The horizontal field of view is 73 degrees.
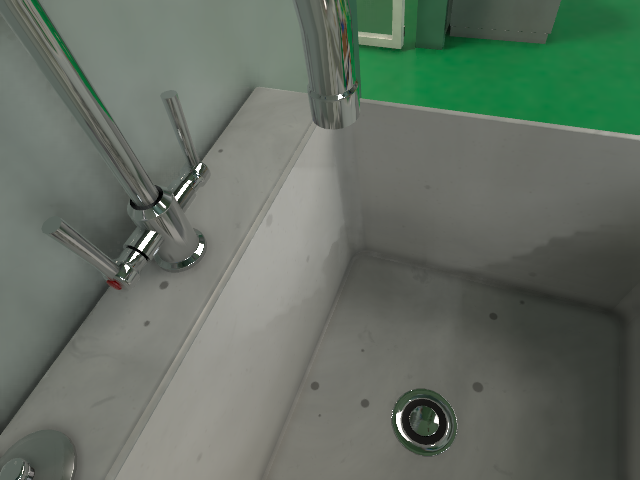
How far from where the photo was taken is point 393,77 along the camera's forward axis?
2010 millimetres

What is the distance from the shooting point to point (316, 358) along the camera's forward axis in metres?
0.687

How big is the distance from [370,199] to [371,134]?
0.413 ft

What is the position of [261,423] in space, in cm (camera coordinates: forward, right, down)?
(56.2, -7.5, 23.7)

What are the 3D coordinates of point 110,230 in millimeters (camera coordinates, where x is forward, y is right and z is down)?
(428, -205, -9)

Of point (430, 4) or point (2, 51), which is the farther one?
point (430, 4)

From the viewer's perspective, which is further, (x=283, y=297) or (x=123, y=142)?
(x=283, y=297)

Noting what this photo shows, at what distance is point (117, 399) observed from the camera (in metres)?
0.364

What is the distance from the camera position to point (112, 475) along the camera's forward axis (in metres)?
0.329

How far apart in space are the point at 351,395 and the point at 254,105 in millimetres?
436

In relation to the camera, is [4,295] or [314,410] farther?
[314,410]

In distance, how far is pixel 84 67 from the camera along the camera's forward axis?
0.361 metres

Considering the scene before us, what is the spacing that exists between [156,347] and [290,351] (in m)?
0.250

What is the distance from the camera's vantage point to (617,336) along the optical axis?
2.134 ft

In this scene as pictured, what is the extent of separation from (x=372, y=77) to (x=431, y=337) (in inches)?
64.00

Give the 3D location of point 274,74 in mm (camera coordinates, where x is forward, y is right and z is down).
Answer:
(660, -69, -250)

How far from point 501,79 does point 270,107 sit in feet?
5.480

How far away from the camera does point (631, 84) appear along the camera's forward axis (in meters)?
1.786

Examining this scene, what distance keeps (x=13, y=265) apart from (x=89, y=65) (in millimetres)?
174

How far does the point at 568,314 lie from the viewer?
67.9 centimetres

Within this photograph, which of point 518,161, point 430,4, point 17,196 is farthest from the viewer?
point 430,4

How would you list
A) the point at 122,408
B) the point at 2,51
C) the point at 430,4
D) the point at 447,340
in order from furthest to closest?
the point at 430,4
the point at 447,340
the point at 122,408
the point at 2,51

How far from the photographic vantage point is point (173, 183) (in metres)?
0.418
